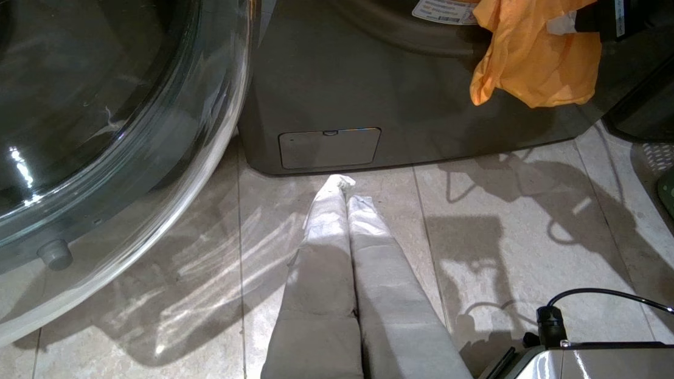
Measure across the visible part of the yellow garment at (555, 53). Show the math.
Actual span ~ 13.9 cm
Edge pixels: (486, 53), (600, 53)
Span in pixels = 600 - 486 = 114 px
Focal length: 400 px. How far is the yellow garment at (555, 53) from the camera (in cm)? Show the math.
Distance = focal length * actual span / span in pixels = 400 * 13.9 / 114 = 48.8 cm
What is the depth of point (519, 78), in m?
0.500
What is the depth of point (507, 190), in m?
0.751
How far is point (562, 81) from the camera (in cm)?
49.4
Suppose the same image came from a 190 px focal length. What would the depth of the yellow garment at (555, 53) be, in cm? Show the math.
Distance = focal length * actual span / span in pixels = 190 * 13.9 / 114 = 23.2 cm
